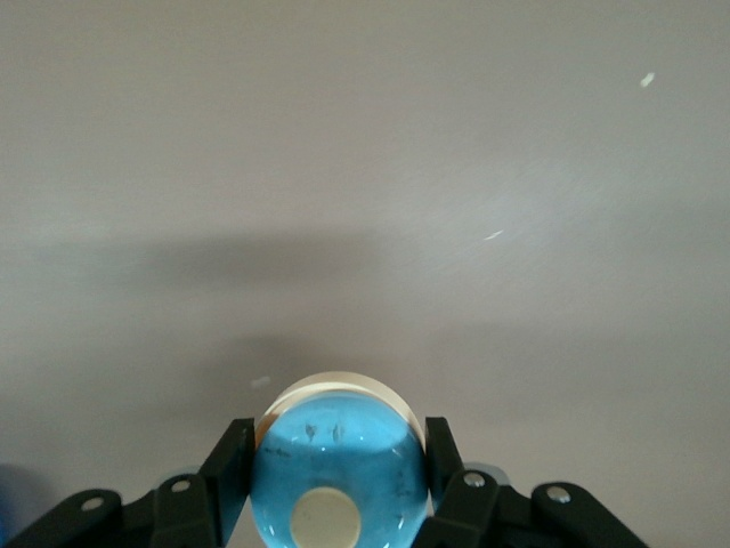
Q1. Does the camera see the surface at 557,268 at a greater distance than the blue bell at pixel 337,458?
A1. Yes

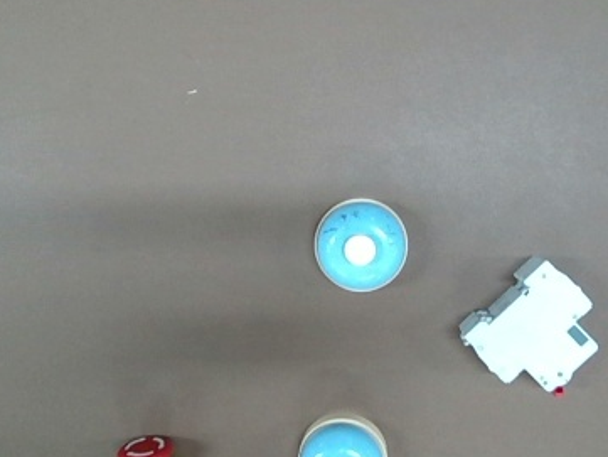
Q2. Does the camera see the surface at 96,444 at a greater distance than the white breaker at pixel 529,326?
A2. Yes

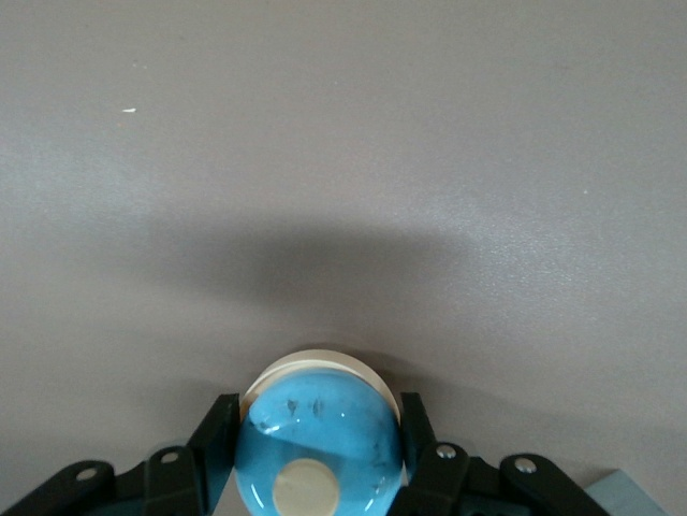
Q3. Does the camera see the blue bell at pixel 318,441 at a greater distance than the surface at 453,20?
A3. No

